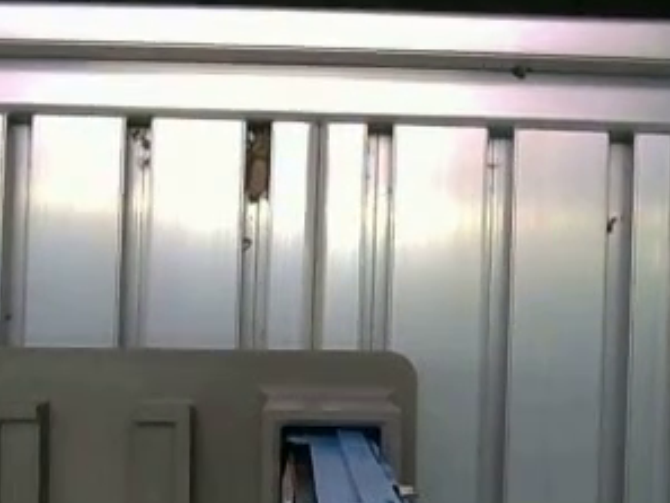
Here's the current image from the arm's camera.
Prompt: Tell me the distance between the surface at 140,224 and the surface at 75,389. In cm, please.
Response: The distance is about 5.8 cm.

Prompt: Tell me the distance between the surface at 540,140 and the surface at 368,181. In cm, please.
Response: The distance is about 5.8 cm.

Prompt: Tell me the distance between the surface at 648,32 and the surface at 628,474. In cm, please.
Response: The distance is about 14.5 cm.

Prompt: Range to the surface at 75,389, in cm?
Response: That's 28.0 cm.

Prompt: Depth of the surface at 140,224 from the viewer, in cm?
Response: 29.7 cm.

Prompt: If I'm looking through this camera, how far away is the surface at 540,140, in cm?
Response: It's about 30.0 cm away.

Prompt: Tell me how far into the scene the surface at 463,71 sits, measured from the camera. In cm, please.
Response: About 30.2 cm.

